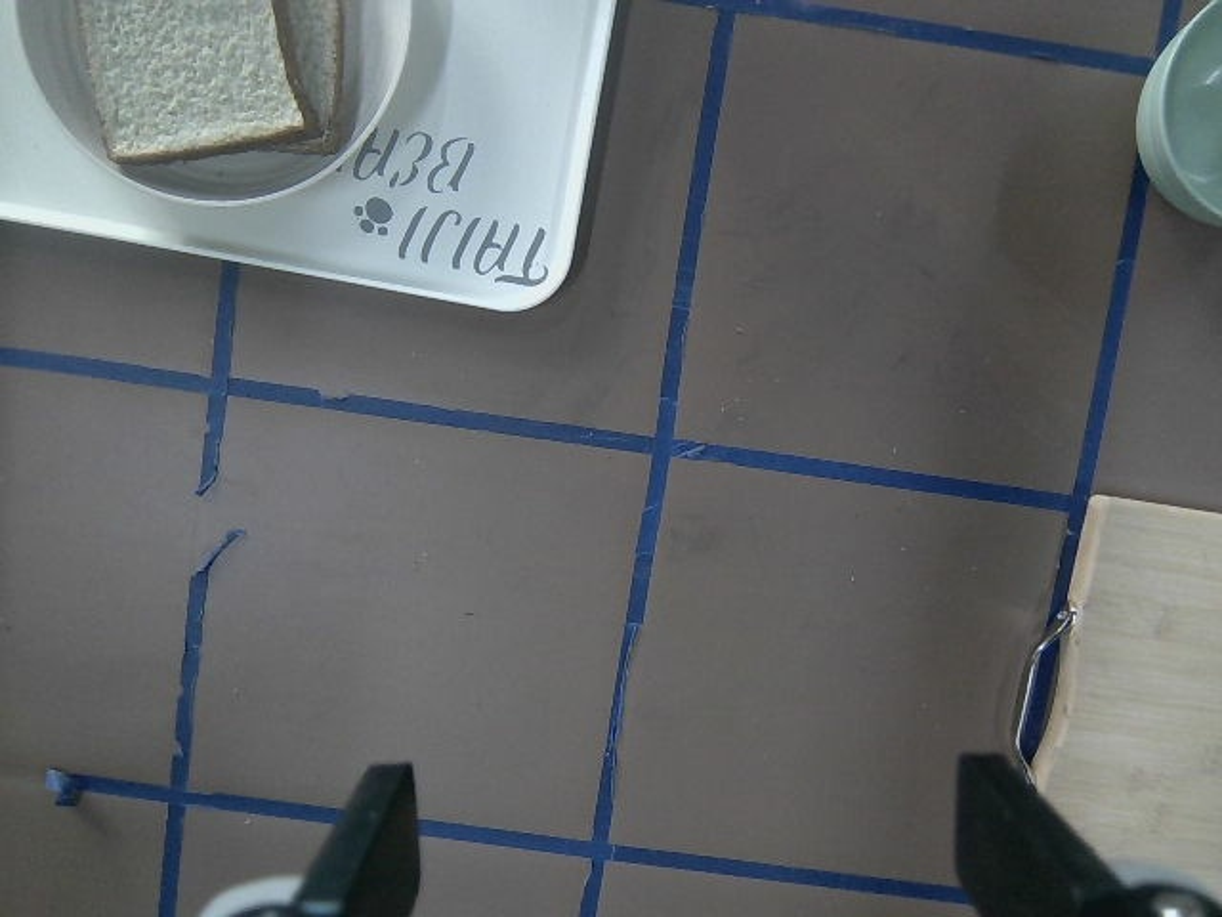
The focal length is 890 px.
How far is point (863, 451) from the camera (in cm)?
49.2
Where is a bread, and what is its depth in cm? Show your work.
Location: (193, 77)
Opposite edges: (94, 86), (283, 53)
Size in the image = √((283 − 94)² + (86 − 53)²) = 192 px
Physical size ≈ 10.0 cm
Depth = focal length × physical size / size in the image = 890 × 10.0 / 192 = 46.4 cm
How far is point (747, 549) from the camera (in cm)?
49.7
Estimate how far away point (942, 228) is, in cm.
48.0
